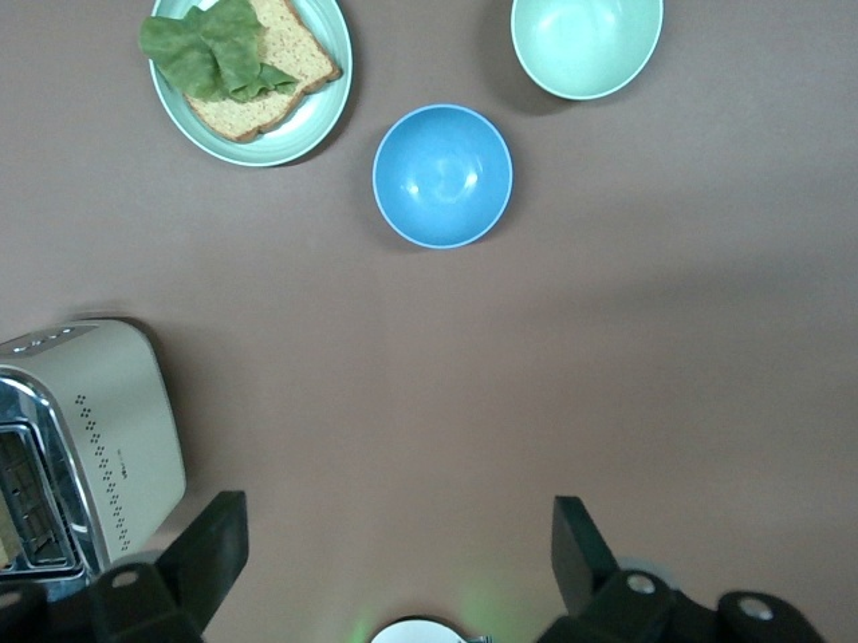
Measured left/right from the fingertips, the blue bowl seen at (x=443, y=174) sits 20 mm to the right.
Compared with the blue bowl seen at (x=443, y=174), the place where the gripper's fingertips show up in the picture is lower.
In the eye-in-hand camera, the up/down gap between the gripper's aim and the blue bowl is 189 mm up.
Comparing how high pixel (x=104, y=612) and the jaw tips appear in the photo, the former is lower.
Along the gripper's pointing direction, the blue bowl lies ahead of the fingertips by 401 mm.
